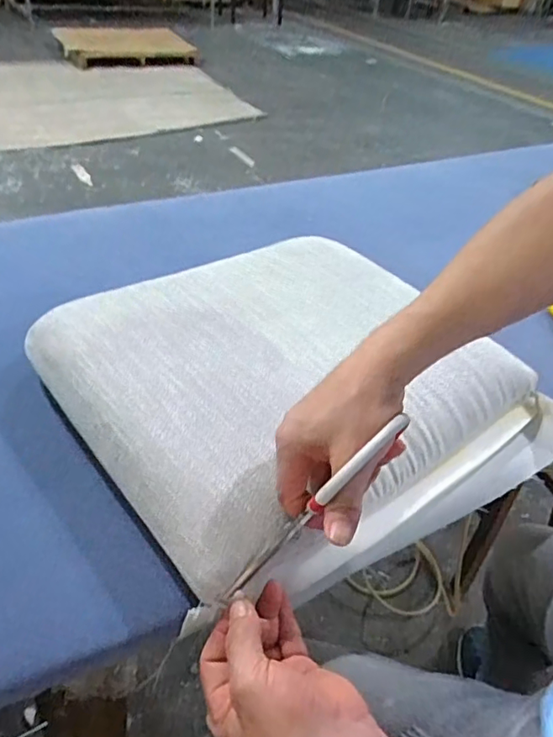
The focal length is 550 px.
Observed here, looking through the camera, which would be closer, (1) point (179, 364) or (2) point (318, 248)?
(1) point (179, 364)

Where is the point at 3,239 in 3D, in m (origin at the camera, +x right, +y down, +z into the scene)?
(-0.409, -0.193, 0.854)

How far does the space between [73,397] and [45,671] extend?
0.222 metres

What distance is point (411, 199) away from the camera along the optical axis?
1.083 m

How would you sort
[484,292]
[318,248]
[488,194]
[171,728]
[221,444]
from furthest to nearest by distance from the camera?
1. [488,194]
2. [171,728]
3. [318,248]
4. [221,444]
5. [484,292]

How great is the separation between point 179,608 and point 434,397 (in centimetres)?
30.4

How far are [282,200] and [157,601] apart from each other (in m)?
0.820

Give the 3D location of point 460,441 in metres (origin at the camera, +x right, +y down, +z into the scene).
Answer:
(0.183, 0.073, 0.536)

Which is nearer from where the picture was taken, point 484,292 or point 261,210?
point 484,292

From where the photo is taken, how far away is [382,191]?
1085 millimetres

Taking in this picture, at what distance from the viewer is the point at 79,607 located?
0.413 meters

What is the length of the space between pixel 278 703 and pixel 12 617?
21.5 centimetres

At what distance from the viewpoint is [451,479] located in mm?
525

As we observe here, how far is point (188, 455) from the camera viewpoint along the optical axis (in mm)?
448

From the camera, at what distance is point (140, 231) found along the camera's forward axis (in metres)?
0.921

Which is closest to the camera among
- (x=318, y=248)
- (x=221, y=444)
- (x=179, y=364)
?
(x=221, y=444)

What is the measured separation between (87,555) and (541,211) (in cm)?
42.0

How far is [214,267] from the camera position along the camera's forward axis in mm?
688

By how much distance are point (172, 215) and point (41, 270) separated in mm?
271

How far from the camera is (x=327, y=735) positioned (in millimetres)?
311

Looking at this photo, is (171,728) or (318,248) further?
(171,728)

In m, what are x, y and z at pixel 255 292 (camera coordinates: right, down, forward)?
(-0.025, -0.088, 0.650)

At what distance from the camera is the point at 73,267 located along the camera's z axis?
80.5cm
